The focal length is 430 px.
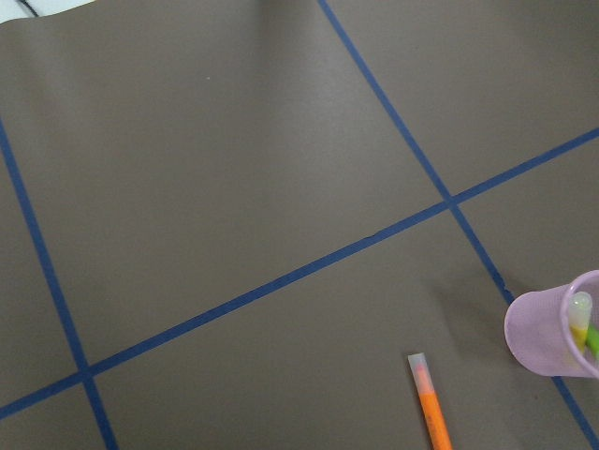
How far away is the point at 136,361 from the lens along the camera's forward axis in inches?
15.96

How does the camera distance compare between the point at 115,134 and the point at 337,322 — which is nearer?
the point at 337,322

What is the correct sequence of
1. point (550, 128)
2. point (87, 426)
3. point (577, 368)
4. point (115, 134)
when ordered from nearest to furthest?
1. point (577, 368)
2. point (87, 426)
3. point (115, 134)
4. point (550, 128)

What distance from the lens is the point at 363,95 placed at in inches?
19.61

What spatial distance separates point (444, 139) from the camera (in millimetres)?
488

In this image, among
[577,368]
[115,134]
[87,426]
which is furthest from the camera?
[115,134]

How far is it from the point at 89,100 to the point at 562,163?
53.2 centimetres

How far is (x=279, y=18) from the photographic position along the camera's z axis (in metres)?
0.522

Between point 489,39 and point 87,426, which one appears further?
point 489,39

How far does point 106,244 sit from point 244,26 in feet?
0.973

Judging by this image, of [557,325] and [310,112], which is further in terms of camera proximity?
[310,112]

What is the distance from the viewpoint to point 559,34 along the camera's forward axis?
0.538m

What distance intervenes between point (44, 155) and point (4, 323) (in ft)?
0.572

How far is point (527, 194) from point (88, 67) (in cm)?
50.9

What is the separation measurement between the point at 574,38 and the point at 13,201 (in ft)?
2.211

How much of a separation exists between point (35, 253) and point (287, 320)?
25.8 cm

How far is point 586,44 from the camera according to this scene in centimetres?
53.7

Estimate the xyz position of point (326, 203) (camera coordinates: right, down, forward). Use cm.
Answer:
(2.8, -2.4, 45.9)

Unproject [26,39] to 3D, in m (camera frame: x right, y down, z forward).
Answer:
(-0.313, -0.214, 0.495)

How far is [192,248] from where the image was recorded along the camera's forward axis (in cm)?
43.8

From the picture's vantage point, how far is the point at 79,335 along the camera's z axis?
0.409 metres

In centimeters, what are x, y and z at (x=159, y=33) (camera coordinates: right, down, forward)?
(-16.4, -22.6, 50.7)

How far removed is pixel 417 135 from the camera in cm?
48.8
